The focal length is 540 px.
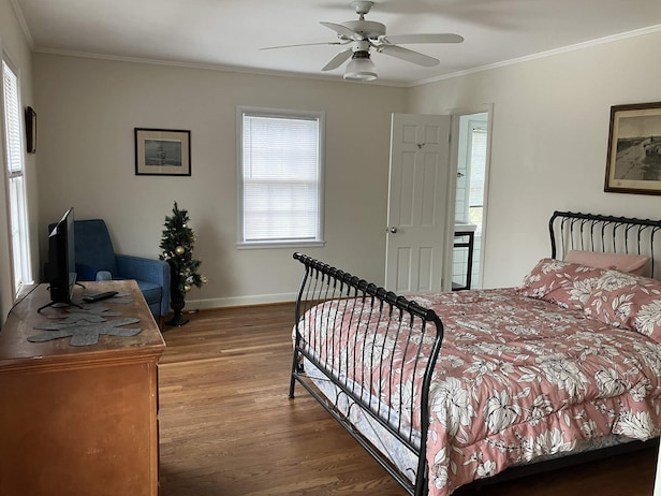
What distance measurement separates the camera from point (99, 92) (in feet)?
16.7

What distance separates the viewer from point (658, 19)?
3499 millimetres

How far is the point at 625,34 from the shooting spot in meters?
3.82

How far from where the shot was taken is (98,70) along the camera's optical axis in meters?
5.04

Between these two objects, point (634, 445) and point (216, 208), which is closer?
point (634, 445)

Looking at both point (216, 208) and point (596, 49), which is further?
point (216, 208)

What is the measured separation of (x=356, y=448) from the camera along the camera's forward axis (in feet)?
9.80

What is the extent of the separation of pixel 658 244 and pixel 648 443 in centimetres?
149

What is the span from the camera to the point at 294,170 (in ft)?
19.6

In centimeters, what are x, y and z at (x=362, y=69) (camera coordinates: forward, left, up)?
(344, -20, 114)

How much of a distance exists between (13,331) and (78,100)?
12.2 feet

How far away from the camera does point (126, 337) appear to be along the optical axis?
1.89m

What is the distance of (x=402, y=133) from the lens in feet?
17.6

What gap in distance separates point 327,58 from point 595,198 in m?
2.56

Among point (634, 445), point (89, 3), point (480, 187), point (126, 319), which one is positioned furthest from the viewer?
point (480, 187)

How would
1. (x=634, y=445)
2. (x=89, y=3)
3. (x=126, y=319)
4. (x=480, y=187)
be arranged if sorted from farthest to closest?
(x=480, y=187)
(x=89, y=3)
(x=634, y=445)
(x=126, y=319)

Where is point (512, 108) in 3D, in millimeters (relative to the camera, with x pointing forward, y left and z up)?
(4824, -1628, 1244)

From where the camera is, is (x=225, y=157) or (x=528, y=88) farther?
(x=225, y=157)

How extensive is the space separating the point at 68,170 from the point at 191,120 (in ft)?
4.14

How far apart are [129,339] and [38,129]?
3845mm

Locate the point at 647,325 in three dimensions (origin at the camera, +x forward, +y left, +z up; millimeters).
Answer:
(3019, -1777, -436)

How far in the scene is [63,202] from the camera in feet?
16.6

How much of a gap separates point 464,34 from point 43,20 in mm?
3051
